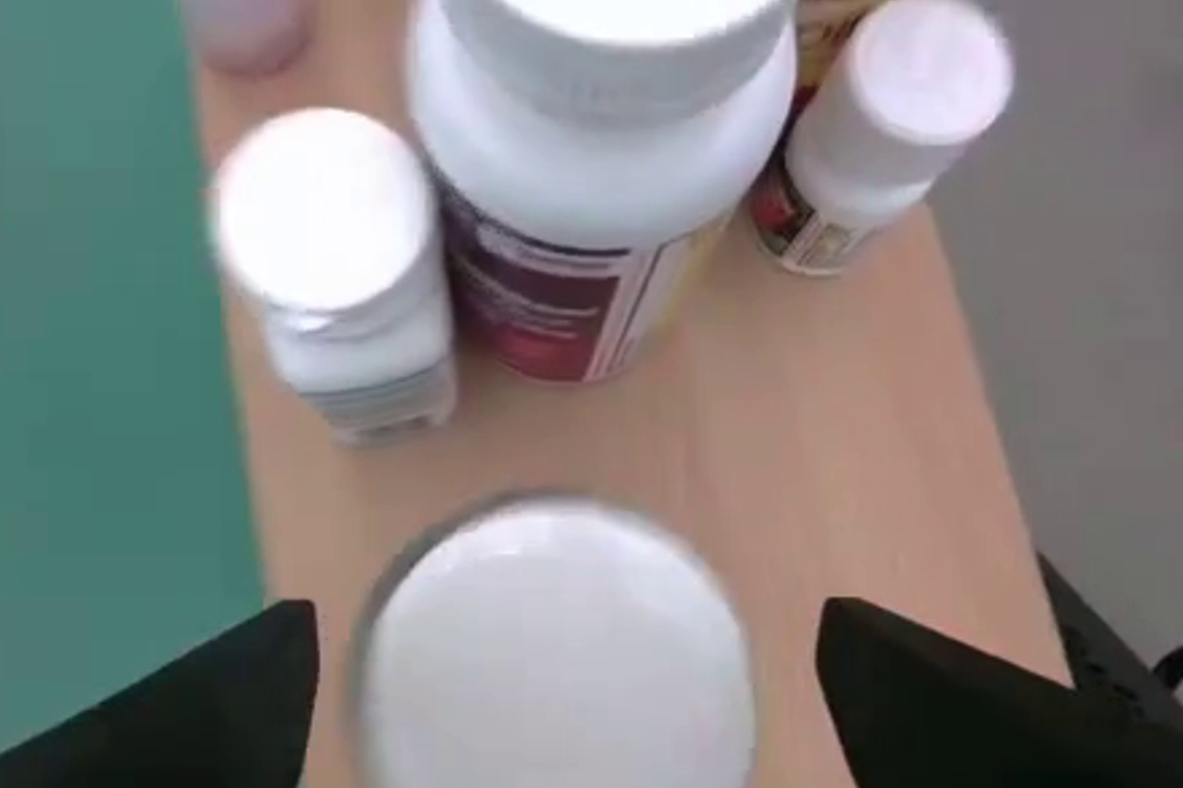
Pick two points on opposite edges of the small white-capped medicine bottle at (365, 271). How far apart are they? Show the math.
True size: about 4.0 cm
Edges: (235, 290), (443, 260)
Size in pixels = sqrt((443 - 235)^2 + (290 - 260)^2) = 210 px
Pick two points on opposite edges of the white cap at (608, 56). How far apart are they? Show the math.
True size: about 4.4 cm
Edges: (471, 56), (770, 56)
Size in pixels = 770 - 471 = 299 px
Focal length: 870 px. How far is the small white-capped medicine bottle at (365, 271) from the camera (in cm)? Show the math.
Depth = focal length * true size / size in pixels = 870 * 4.0 / 210 = 16.6 cm
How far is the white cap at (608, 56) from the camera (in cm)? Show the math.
Depth = focal length * true size / size in pixels = 870 * 4.4 / 299 = 12.8 cm
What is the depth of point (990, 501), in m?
0.24
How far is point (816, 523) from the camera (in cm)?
23.6
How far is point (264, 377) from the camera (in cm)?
24.6
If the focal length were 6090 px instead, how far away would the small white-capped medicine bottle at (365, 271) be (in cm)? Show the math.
Depth = focal length * true size / size in pixels = 6090 * 4.0 / 210 = 116.0 cm
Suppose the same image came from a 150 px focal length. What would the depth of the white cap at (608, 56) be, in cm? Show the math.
Depth = focal length * true size / size in pixels = 150 * 4.4 / 299 = 2.2 cm
